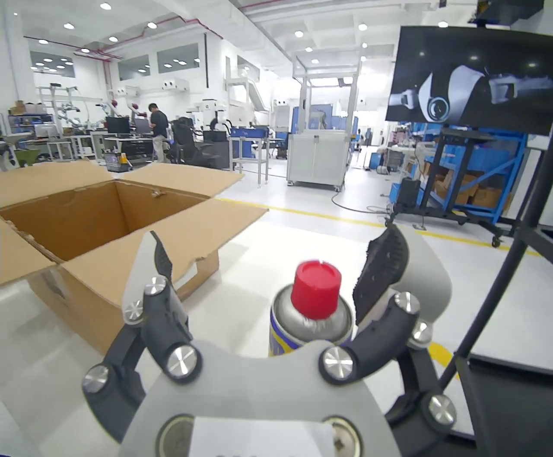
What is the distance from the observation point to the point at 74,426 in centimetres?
19.4

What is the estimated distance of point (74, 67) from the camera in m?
5.222

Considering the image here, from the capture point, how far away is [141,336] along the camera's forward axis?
0.077 m

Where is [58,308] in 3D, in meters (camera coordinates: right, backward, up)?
(-0.315, -0.291, -0.129)

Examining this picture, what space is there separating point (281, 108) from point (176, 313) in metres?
6.635

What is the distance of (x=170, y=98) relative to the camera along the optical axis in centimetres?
581.0

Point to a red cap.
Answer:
(314,289)

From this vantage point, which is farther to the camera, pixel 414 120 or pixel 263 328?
pixel 414 120

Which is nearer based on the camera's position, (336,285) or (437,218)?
(336,285)

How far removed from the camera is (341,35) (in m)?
4.461

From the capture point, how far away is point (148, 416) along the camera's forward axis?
47 mm

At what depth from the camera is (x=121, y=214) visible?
20.64 inches

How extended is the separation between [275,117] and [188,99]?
8.237 ft

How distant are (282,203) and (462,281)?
77.94 inches

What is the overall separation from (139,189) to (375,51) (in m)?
6.263

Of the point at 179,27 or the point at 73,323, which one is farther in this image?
the point at 179,27

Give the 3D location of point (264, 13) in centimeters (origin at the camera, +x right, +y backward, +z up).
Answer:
(-8.3, -391.9, 424.7)

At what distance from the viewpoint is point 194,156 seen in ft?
11.425
